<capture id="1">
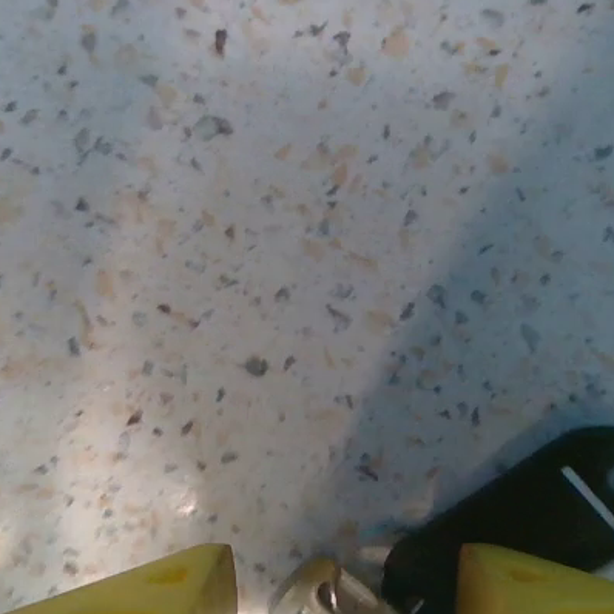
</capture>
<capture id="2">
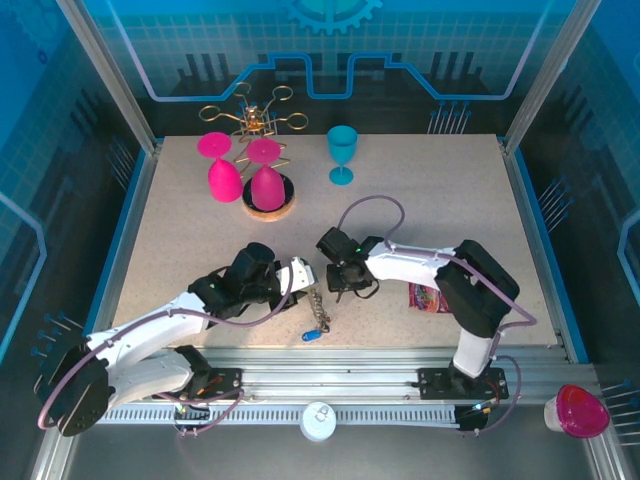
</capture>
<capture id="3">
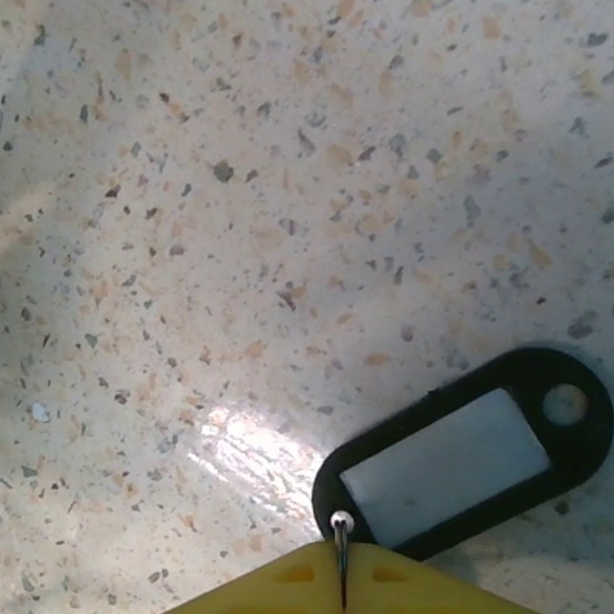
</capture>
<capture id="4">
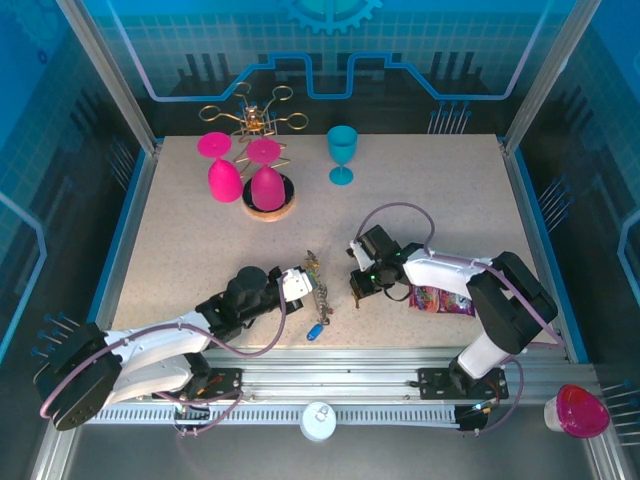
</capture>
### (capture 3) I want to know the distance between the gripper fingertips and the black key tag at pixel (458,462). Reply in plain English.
1.0 inches, roughly.

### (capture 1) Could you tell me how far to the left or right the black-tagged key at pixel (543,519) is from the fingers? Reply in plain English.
I'd say 1.2 inches right.

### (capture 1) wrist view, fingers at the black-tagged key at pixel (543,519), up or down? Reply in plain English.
That's a move up.

